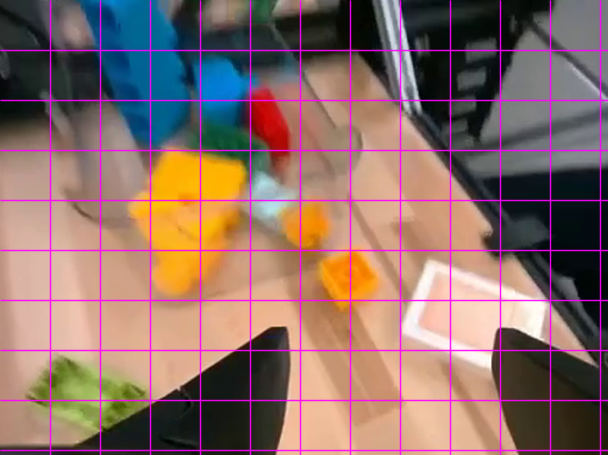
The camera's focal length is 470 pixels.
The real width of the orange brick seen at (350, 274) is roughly 3.9 centimetres.
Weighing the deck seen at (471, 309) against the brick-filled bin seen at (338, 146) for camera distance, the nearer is the deck.
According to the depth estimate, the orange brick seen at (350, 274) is 34.3 centimetres from the camera.
